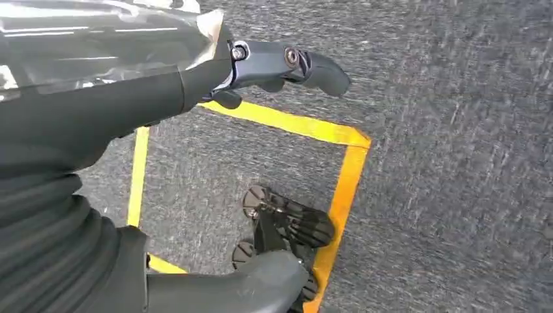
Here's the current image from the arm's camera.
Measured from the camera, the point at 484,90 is 18.0 in away.
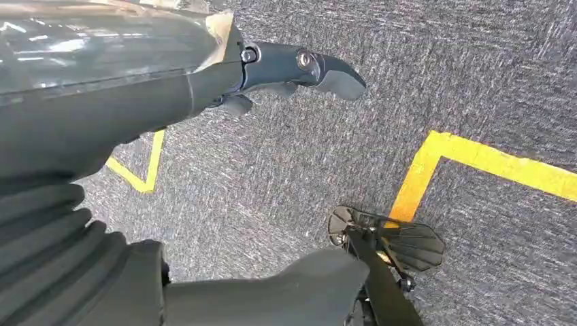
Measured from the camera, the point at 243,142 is 25.5 in away.
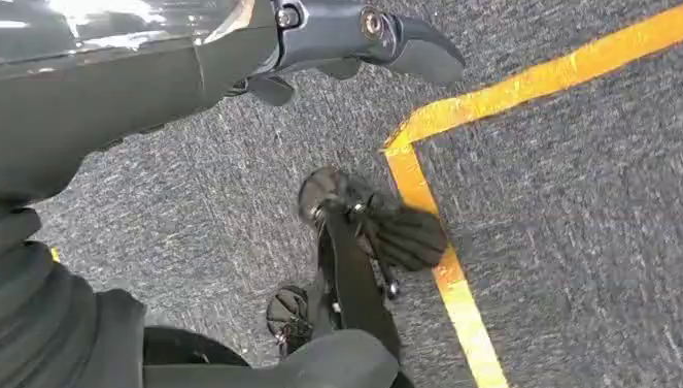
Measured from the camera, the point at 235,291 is 27.9 in away.
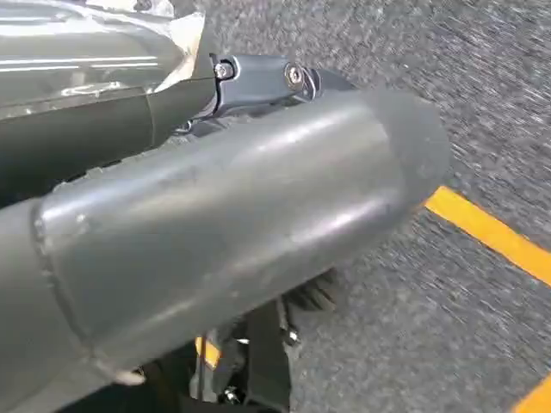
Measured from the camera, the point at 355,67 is 19.9 in away.
